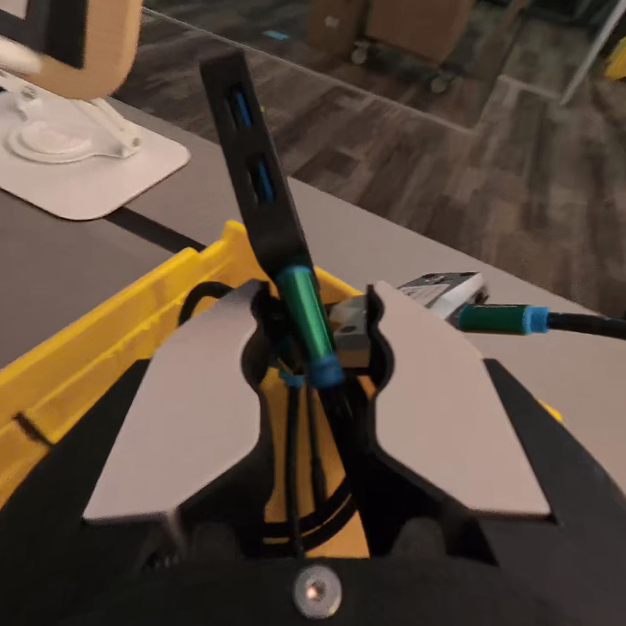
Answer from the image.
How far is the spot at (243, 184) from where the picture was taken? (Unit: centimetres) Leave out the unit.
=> 10.2
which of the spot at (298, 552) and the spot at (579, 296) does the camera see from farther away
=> spot at (579, 296)
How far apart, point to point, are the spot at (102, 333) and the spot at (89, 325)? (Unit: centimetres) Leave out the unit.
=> 1.0
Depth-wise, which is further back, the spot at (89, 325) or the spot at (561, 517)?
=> spot at (89, 325)
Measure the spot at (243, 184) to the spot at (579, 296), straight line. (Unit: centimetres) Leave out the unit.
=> 183.0
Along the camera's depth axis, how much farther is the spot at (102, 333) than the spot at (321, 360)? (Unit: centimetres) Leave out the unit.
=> 9.2
